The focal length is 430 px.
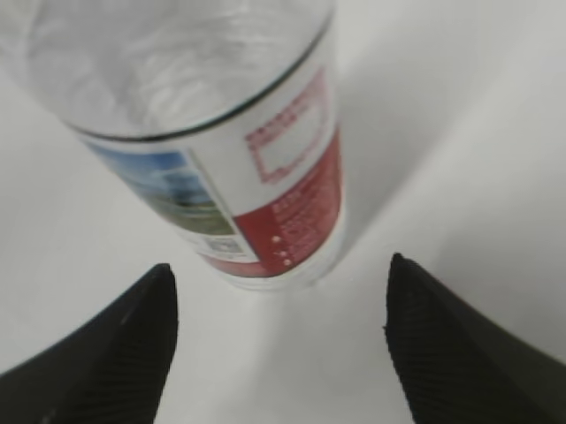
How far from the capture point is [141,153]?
0.085 meters

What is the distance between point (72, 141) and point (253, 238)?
0.167m

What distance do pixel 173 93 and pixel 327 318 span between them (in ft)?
0.497

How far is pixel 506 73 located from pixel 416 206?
87 mm

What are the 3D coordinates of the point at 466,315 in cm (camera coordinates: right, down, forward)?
(3.6, 2.4, 8.7)

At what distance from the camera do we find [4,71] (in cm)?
28.1

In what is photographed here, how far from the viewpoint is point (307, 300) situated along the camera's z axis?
0.184 metres

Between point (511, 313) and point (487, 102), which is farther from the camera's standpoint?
point (487, 102)

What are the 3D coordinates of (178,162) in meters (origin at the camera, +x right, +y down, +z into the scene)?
(-0.022, -0.007, 0.088)

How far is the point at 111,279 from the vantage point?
202 mm

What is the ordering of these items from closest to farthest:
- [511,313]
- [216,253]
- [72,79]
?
[216,253] < [511,313] < [72,79]

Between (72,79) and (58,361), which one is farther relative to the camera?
(72,79)

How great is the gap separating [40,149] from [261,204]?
0.623 ft

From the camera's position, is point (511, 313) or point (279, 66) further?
point (279, 66)

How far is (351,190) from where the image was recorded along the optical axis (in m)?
0.205

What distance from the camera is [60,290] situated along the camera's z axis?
0.204 meters

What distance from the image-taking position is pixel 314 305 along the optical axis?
182mm

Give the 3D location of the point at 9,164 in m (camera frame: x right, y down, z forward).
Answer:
(-0.154, -0.018, 0.244)

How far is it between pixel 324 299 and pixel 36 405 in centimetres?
13.2

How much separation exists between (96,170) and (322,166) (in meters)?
0.159

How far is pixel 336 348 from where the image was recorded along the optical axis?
0.173 meters

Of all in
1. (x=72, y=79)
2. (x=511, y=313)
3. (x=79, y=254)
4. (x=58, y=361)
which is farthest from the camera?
(x=72, y=79)

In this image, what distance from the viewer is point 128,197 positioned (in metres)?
0.221
